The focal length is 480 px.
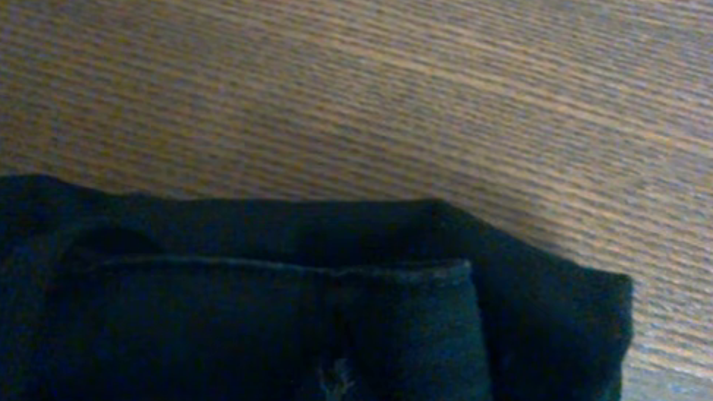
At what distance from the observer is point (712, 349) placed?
12.2 centimetres

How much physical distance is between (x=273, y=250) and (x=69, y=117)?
2.44 inches

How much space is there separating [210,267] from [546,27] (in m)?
0.106

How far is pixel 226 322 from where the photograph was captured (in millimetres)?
110

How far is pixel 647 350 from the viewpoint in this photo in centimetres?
12.1

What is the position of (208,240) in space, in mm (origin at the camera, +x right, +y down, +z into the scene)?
(-35, 10, 111)

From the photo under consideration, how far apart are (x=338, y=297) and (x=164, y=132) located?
0.060m

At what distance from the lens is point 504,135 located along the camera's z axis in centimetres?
12.4

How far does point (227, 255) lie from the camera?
0.111m

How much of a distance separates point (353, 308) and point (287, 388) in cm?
2.5

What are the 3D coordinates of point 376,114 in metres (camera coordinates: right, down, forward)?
(0.005, -0.022, 0.123)

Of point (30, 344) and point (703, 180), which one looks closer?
point (30, 344)

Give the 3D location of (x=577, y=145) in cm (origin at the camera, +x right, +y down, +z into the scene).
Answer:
(5.7, -1.4, 12.5)

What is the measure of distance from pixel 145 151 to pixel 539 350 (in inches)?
4.19

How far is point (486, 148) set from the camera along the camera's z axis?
0.406 ft

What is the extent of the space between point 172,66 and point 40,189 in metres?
0.044

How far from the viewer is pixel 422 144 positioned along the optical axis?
0.402 feet

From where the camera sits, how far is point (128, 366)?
109mm

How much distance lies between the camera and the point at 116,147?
0.117 metres
